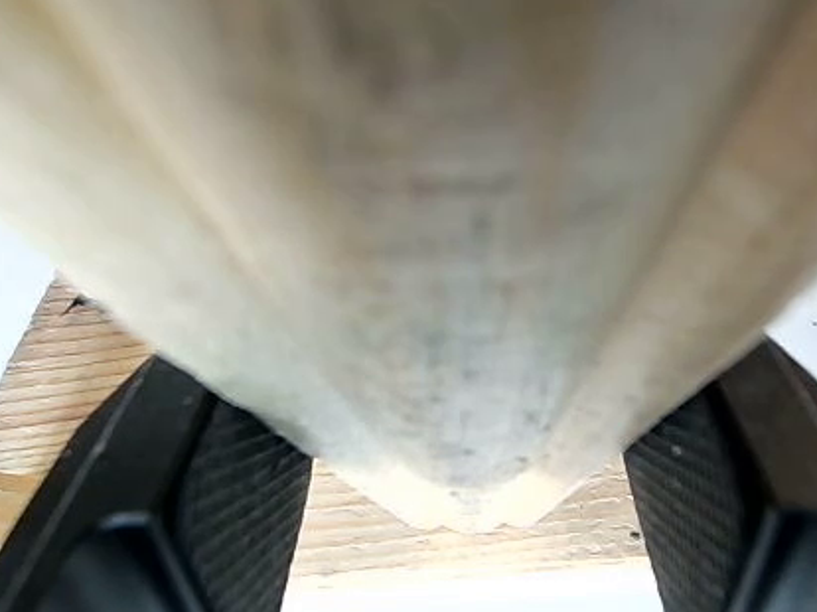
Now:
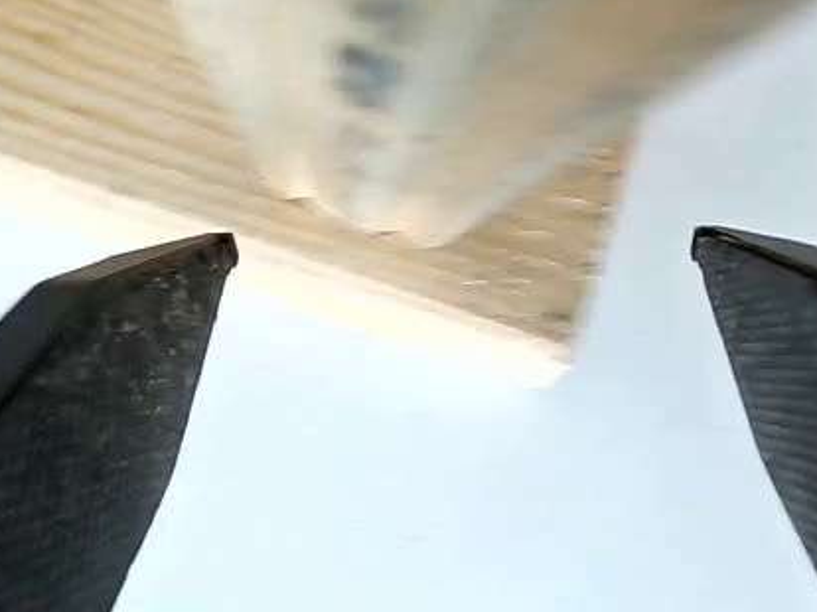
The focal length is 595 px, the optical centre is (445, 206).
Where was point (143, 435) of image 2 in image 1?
on the gripper
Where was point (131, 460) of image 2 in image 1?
on the gripper
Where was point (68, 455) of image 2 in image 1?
on the gripper
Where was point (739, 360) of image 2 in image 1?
on the gripper
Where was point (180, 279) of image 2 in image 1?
on the gripper
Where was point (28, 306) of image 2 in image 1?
on the gripper
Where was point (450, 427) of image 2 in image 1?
out of view
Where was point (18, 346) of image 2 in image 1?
on the gripper
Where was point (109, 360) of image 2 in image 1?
on the gripper
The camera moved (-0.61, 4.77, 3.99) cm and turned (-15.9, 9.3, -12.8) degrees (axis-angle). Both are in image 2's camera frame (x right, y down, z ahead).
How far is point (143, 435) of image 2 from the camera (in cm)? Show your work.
Same point in image 1: it moves with the camera, so can't triangulate
Depth ~ 7.4 cm
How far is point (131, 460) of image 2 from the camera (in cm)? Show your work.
Same point in image 1: it moves with the camera, so can't triangulate
Depth ~ 7.1 cm
